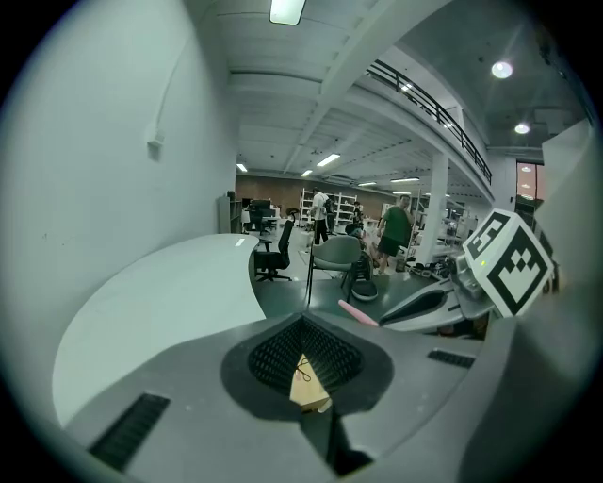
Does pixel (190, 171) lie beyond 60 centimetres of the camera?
Yes

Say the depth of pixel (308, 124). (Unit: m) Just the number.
2.182

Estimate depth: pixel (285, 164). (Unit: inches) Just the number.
186.2

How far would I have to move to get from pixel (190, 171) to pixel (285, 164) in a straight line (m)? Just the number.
4.511

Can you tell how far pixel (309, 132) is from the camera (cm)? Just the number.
231.1

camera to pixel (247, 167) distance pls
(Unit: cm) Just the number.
476.4

